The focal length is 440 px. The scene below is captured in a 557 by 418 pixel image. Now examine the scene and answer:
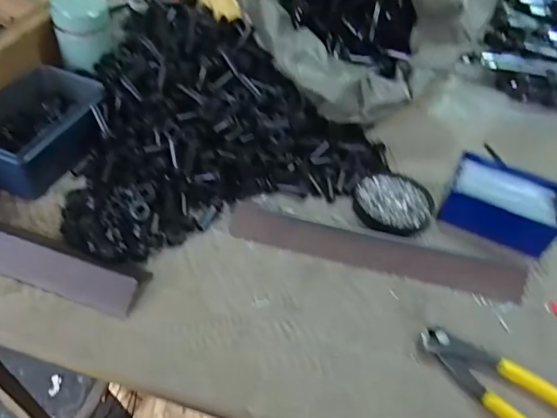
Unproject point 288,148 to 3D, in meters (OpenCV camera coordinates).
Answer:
(0.010, -0.069, 0.500)

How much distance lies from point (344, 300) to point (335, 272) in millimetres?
29

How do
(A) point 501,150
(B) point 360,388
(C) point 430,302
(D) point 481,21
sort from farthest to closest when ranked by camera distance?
(A) point 501,150 → (D) point 481,21 → (C) point 430,302 → (B) point 360,388

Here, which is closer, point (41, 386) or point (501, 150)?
point (501, 150)

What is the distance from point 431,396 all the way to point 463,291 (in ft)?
0.402

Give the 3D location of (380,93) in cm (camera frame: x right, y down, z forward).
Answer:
(11.9, -13.6, 53.0)

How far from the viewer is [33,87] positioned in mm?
512

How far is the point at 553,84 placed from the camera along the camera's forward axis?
67.7cm

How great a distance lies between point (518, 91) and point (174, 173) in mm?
545

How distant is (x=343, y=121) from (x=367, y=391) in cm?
32.3

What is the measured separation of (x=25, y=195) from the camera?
435 mm

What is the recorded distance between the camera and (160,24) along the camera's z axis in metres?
0.567

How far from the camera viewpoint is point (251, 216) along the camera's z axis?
433 millimetres

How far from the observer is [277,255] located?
42.7cm

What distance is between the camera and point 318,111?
545 mm

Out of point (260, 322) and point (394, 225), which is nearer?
point (260, 322)

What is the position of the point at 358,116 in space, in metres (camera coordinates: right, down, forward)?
(0.098, -0.114, 0.554)

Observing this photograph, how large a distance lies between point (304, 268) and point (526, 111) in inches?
18.61

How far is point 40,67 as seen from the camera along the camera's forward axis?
508 mm

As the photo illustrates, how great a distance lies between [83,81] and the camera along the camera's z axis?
503 mm

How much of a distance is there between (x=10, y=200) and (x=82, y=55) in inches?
8.12

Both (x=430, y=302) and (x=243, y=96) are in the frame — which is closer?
(x=430, y=302)

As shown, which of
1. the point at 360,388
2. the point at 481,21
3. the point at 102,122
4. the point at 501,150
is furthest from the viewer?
the point at 501,150
